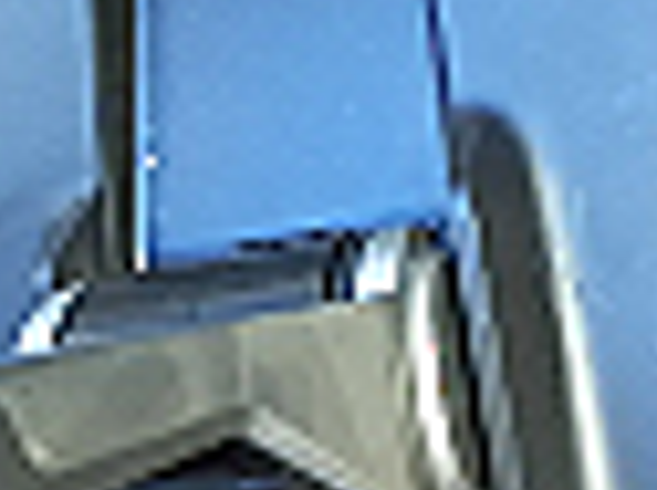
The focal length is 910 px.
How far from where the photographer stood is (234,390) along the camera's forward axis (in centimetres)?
25.3

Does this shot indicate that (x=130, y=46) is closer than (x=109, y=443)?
No

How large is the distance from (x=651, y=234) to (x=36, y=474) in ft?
0.986

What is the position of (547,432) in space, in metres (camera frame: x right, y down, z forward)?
(0.097, 0.083, 0.405)

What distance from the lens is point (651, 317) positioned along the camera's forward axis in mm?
395

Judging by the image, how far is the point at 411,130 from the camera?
47.0 centimetres

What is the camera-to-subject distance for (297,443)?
282mm

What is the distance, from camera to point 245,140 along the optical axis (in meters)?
0.505

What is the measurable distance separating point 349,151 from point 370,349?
0.177 metres

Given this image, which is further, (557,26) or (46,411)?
(557,26)

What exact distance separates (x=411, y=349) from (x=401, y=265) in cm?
3.3

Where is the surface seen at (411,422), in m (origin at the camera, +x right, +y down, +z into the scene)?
(0.032, 0.067, 0.348)

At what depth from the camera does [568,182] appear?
41.3 centimetres

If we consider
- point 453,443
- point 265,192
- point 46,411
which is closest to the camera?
point 46,411

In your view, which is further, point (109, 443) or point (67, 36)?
point (67, 36)

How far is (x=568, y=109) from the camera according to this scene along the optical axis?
41.7 centimetres

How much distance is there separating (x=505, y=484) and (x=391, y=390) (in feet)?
0.272

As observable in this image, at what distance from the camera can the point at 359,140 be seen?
479 mm

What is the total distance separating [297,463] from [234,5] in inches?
12.71

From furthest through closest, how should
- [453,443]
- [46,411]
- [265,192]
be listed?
[265,192]
[453,443]
[46,411]

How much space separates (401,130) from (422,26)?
0.060m

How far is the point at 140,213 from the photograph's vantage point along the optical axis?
0.517 meters

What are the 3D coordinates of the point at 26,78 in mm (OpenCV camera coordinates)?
(-176, -97, 529)
